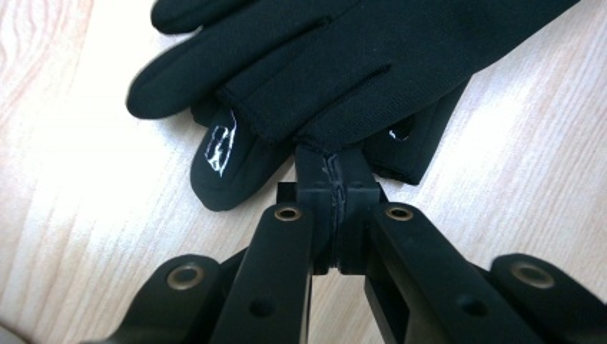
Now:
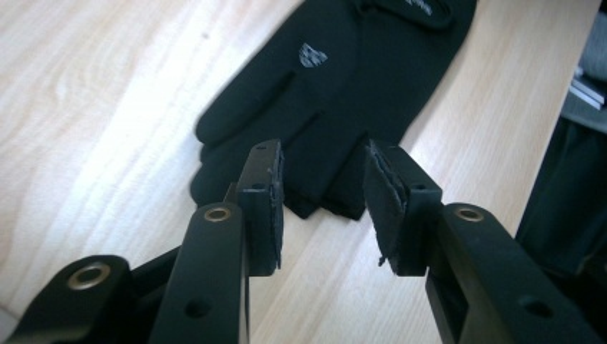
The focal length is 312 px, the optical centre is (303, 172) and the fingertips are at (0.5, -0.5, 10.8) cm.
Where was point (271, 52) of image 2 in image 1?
out of view
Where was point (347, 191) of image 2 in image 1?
[395, 158]
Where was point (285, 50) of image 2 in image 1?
out of view
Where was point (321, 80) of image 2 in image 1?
out of view
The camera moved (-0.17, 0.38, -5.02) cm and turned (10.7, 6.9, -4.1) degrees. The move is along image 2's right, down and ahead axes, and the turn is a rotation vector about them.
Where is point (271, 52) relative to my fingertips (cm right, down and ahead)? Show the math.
Match in image 1: out of view, so can't triangulate
Estimated depth ≈ 19.0 cm
Right of the camera = (x − centre x) × depth / focal length = (271 − 303) × 19.0 / 312 = -1.9 cm
Down from the camera = (y − centre y) × depth / focal length = (52 − 172) × 19.0 / 312 = -7.3 cm
From the fingertips = (right, down, depth) − fingertips = (-1.9, -7.3, 19.0) − (0.5, -0.5, 10.8) = (-2.4, -6.8, 8.2) cm
Between the fingers? no
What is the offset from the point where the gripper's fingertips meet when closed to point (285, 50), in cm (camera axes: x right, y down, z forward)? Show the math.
Match in image 1: out of view, so can't triangulate
Estimated depth ≈ 18.9 cm
Right of the camera = (x − centre x) × depth / focal length = (285 − 303) × 18.9 / 312 = -1.1 cm
Down from the camera = (y − centre y) × depth / focal length = (50 − 172) × 18.9 / 312 = -7.4 cm
From the fingertips = (right, down, depth) − fingertips = (-1.1, -7.4, 18.9) − (0.5, -0.5, 10.8) = (-1.6, -6.9, 8.1) cm
Between the fingers? no
